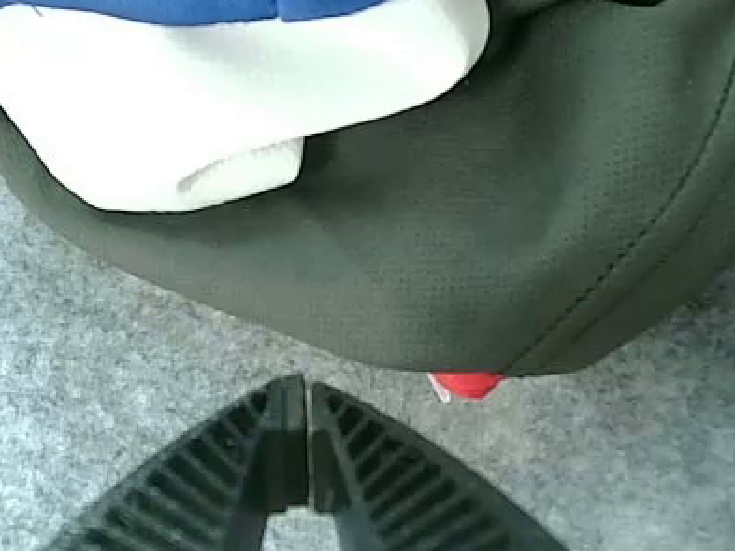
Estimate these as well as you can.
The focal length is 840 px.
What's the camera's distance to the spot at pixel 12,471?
232 mm
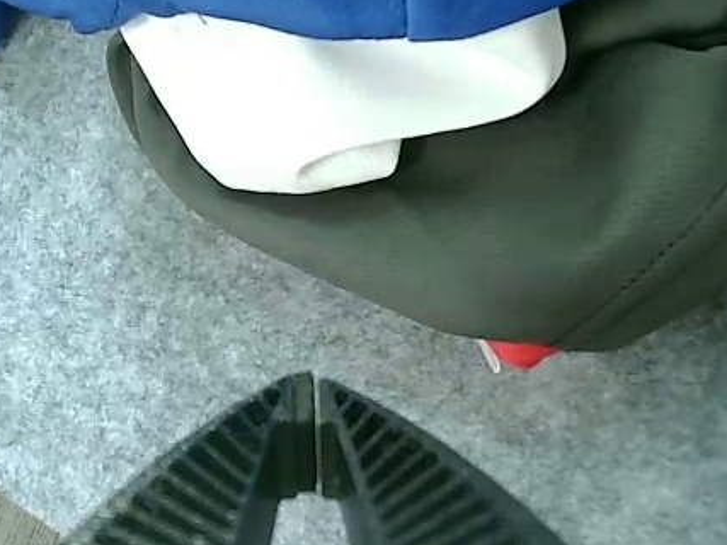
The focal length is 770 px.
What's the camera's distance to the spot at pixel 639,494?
196 mm
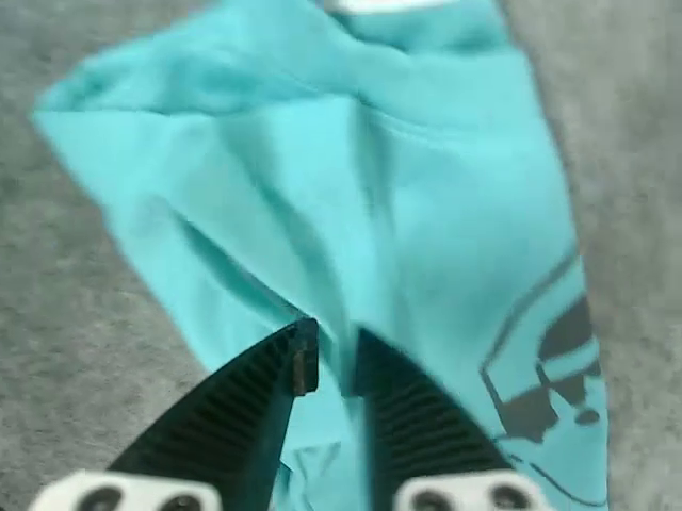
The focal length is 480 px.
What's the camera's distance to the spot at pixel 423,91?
140 mm
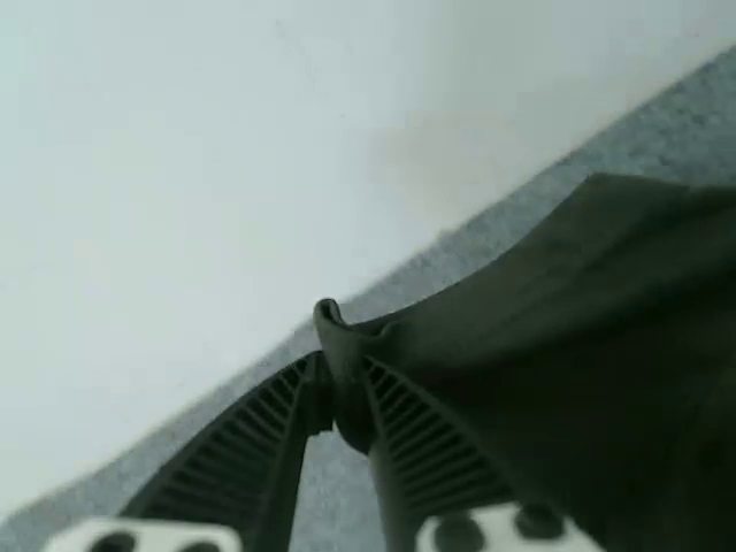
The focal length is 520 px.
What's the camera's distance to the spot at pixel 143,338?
386 mm
